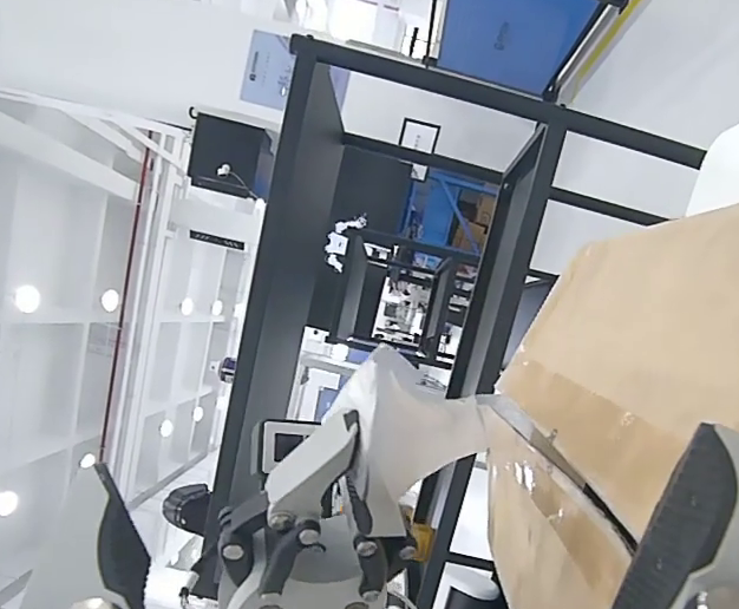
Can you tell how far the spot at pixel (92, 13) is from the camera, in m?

about 4.38 meters

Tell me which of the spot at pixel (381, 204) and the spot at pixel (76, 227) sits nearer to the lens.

the spot at pixel (381, 204)

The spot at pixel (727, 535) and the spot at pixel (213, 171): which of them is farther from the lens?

the spot at pixel (213, 171)

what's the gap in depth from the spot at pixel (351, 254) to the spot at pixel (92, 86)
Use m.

about 2.68 meters

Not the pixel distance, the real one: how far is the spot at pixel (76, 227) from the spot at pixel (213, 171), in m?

about 1.93 meters

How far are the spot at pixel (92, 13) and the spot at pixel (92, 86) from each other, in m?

about 0.47 meters

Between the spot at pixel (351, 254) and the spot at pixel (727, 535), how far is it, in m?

about 1.75 meters

